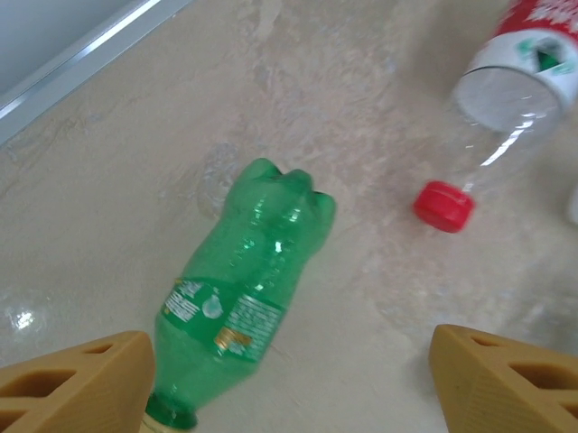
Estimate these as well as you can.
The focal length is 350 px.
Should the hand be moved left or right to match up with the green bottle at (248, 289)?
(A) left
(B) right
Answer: (A)
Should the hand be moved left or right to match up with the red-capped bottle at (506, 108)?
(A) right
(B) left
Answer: (A)
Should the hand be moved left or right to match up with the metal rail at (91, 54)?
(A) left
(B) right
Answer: (A)
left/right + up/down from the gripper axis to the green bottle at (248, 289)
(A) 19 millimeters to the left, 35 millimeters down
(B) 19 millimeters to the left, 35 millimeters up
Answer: (A)
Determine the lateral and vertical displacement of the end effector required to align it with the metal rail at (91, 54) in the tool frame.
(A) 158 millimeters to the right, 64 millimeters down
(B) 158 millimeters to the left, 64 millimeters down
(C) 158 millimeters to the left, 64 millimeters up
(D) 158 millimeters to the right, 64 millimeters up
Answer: (C)
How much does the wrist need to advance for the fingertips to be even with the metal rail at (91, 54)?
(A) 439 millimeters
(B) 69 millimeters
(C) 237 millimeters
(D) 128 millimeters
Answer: (C)
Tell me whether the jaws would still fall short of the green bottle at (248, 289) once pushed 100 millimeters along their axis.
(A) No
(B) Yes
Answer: (A)
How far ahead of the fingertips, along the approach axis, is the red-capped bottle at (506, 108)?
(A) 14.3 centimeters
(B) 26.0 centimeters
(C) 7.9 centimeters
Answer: (A)
